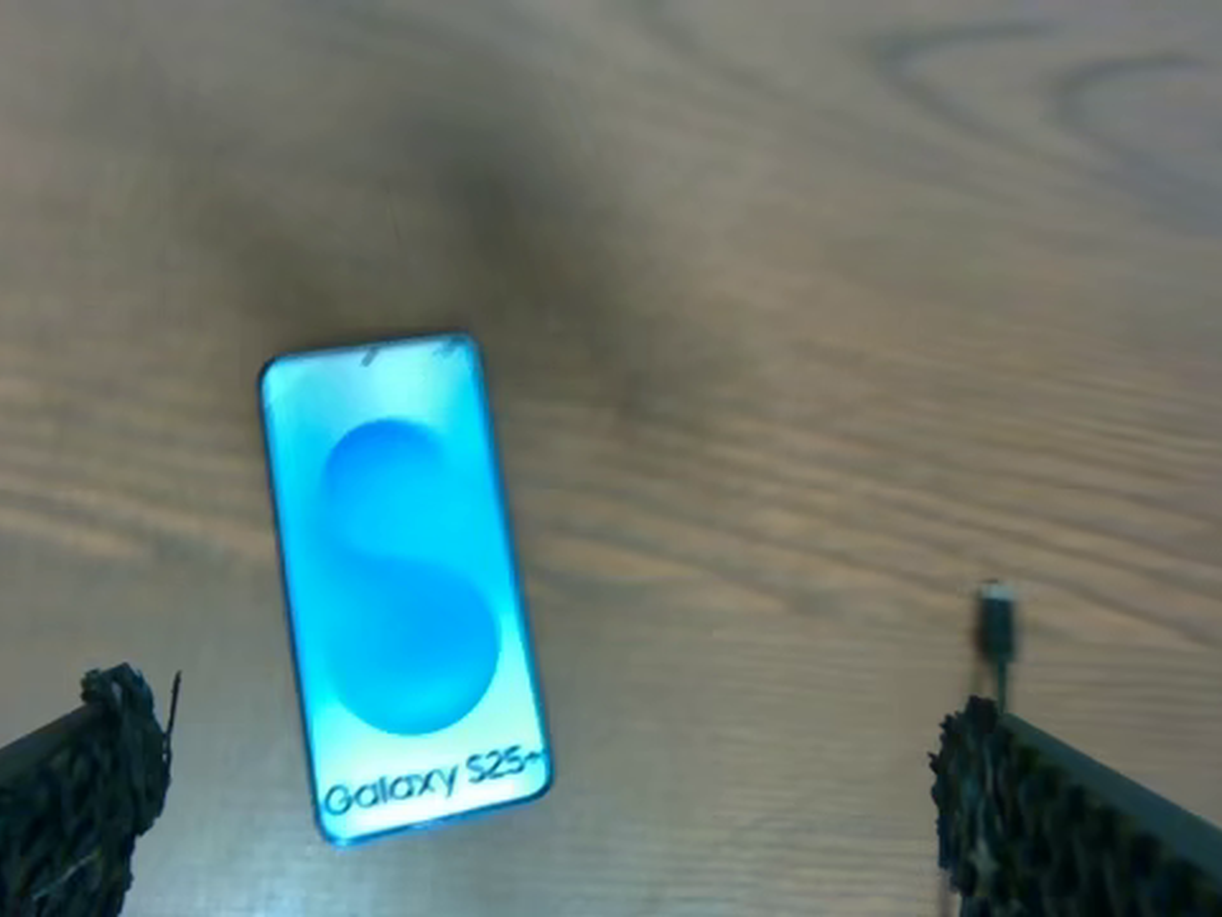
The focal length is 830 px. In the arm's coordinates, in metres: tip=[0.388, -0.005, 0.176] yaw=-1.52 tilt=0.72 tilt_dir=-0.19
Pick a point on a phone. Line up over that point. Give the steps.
Phone: pixel (416, 676)
Spot straight below the gripper: (442, 693)
Offset right in the picture ≈ -0.009 m
Offset up in the picture ≈ 0.005 m
Picture right, in the arm's axes = (cos(yaw), sin(yaw)) = (cos(-1.52), sin(-1.52)) = (0.051, -0.999)
Picture up, in the arm's axes = (-sin(yaw), cos(yaw)) = (0.999, 0.051)
Move = offset right × picture right + offset up × picture up = -0.009 × (0.051, -0.999) + 0.005 × (0.999, 0.051) = (0.005, 0.009) m
Target = tip + move = (0.388, -0.005) + (0.005, 0.009) = (0.393, 0.004) m
Length of the move = √(0.005² + 0.009²) = 0.010 m
Lined up before the move (within 0.02 m)? 0.010 < 0.02, so yes
